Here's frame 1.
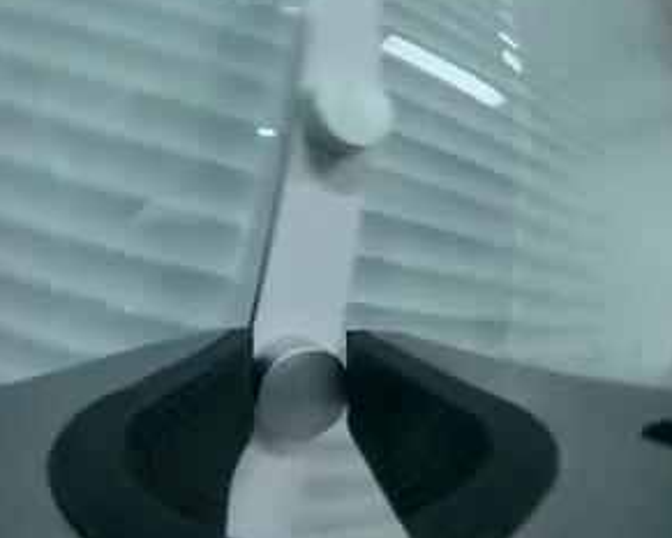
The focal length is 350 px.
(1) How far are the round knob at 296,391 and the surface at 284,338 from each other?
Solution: 1.7 cm.
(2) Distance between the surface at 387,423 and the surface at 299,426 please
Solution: 3.3 cm.
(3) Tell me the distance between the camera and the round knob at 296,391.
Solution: 11.3 cm.
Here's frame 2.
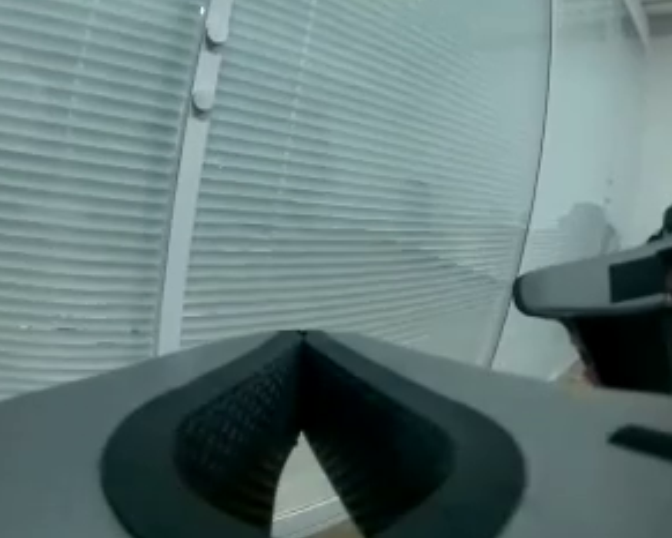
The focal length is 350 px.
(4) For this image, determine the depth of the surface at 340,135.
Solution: 65.3 cm.
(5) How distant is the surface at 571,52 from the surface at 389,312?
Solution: 145.5 cm.
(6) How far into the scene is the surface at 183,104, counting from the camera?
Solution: 46.4 cm.
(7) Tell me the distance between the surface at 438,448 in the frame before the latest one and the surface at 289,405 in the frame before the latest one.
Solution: 5.1 cm.
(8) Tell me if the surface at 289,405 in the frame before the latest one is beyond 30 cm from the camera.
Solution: No.
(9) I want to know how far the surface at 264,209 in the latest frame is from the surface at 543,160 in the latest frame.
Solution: 120.0 cm.
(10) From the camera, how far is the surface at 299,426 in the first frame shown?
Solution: 11.6 cm.
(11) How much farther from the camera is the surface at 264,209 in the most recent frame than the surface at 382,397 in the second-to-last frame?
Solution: 51.5 cm.
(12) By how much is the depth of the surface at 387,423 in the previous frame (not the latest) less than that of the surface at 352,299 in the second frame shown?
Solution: 72.8 cm.
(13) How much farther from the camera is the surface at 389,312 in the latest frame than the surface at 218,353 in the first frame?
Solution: 83.6 cm.
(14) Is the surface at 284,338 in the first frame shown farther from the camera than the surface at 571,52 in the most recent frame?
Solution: No.
